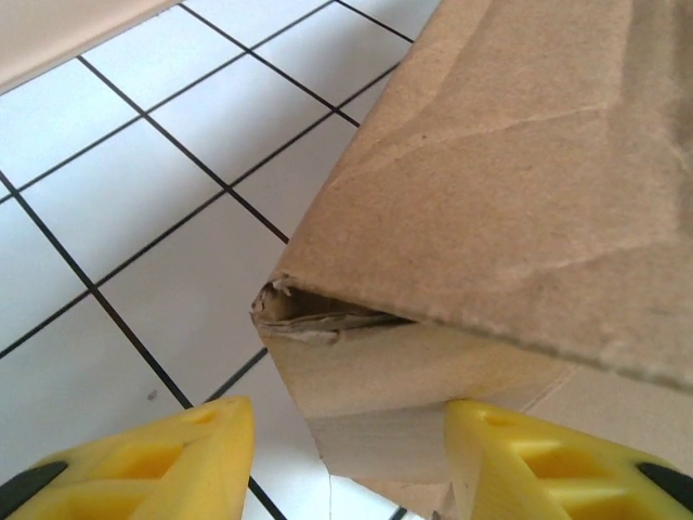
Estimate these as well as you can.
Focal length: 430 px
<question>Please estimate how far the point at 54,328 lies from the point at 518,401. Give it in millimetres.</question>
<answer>The distance separating the point at 54,328 and the point at 518,401 is roughly 243 mm.</answer>
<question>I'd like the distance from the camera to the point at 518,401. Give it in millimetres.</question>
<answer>Seen from the camera, the point at 518,401 lies at a depth of 90 mm.</answer>
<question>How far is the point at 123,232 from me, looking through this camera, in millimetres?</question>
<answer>In camera coordinates, the point at 123,232 has a depth of 263 mm.</answer>
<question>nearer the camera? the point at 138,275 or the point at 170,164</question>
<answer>When the point at 138,275 and the point at 170,164 are compared by distance to the camera, the closer is the point at 138,275.</answer>
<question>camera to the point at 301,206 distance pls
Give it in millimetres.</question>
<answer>The z-distance from the camera to the point at 301,206 is 270 mm.</answer>
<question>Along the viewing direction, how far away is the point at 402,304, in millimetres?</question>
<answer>The distance from the camera to the point at 402,304 is 70 mm.</answer>
